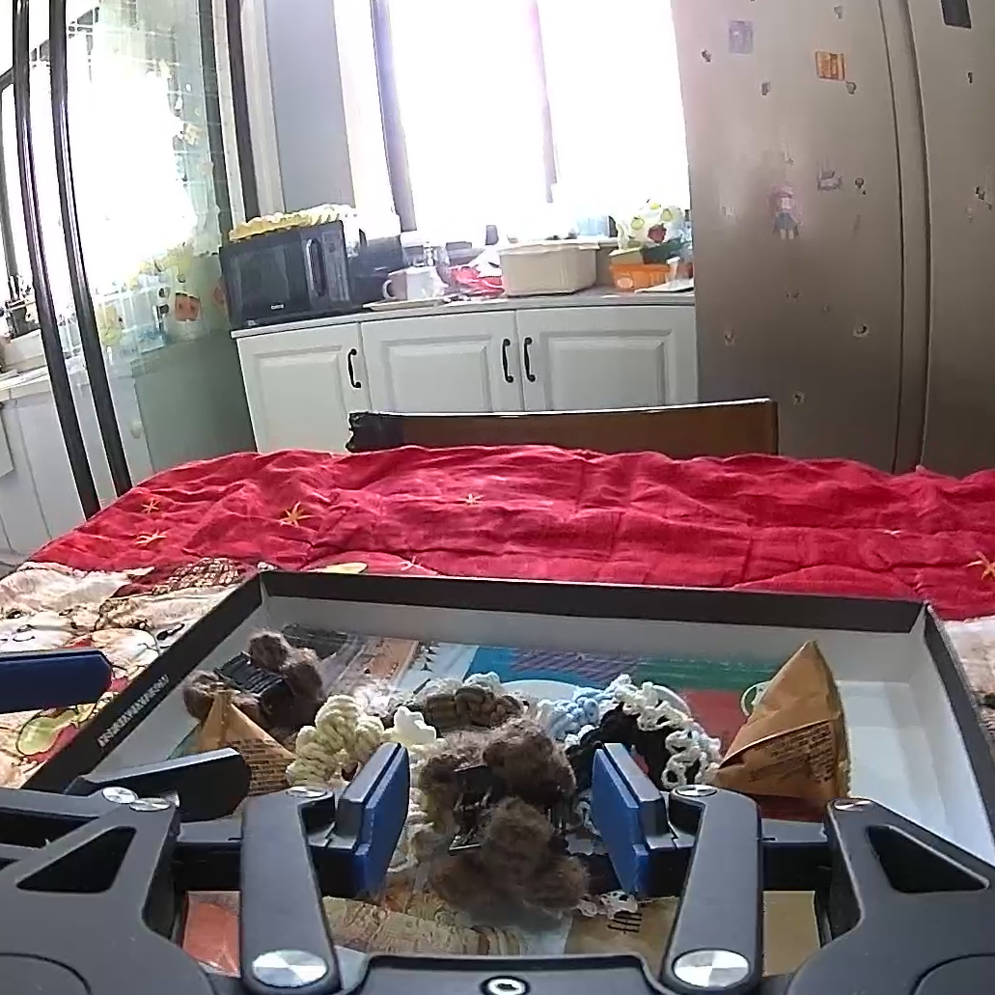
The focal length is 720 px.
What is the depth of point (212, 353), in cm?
204.9
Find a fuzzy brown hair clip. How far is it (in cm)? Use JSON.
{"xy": [499, 788], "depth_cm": 19.5}
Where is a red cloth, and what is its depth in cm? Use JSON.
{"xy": [992, 540], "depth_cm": 37.8}
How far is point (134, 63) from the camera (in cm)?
157.3
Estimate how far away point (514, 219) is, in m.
2.002
